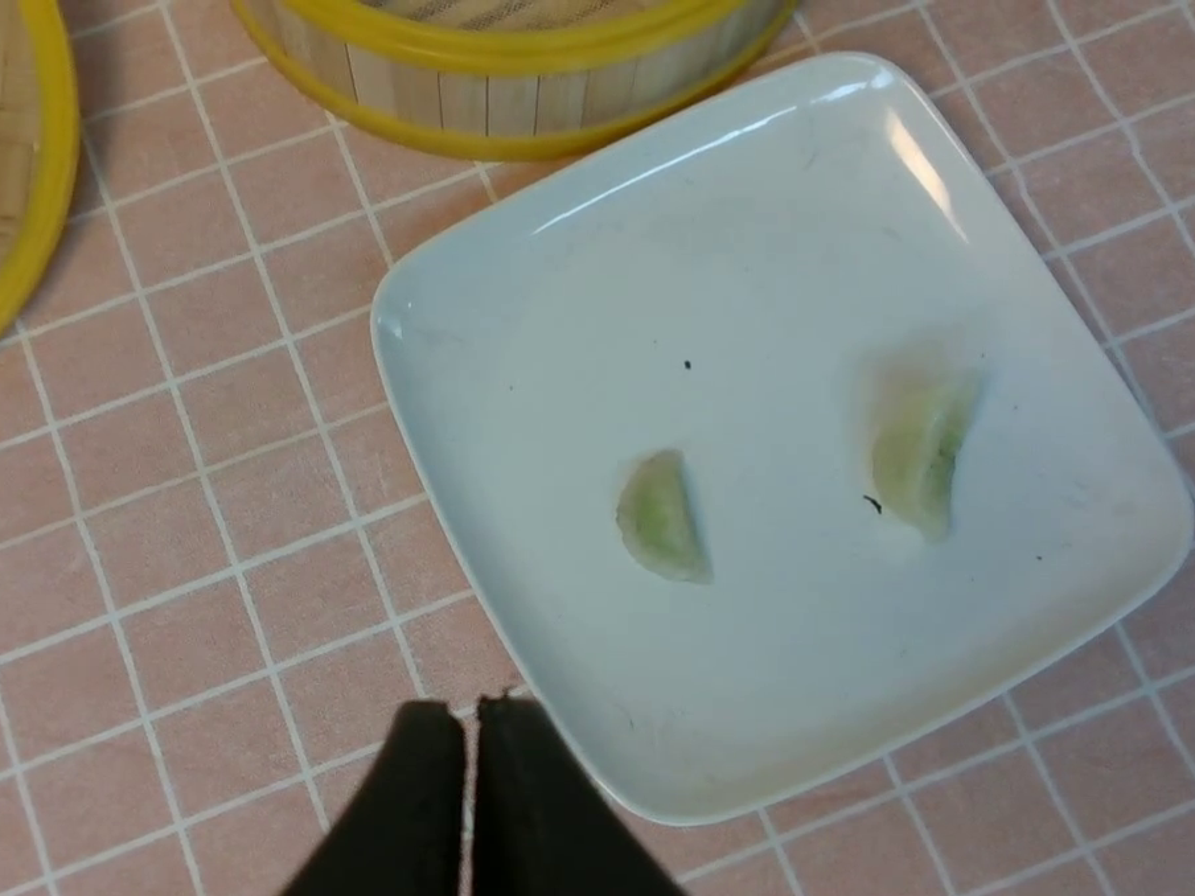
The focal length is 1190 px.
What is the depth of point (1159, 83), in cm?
47.0
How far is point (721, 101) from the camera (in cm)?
45.3
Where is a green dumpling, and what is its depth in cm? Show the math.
Position in the image: (657, 530)
Opposite edges: (642, 461), (672, 579)
Size in the image = √((672 - 642)² + (579 - 461)²) = 122 px
Real size ≈ 4.4 cm
Distance from the camera = focal length × real size / size in the image = 1190 × 4.4 / 122 = 42.9 cm
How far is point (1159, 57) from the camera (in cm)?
47.3
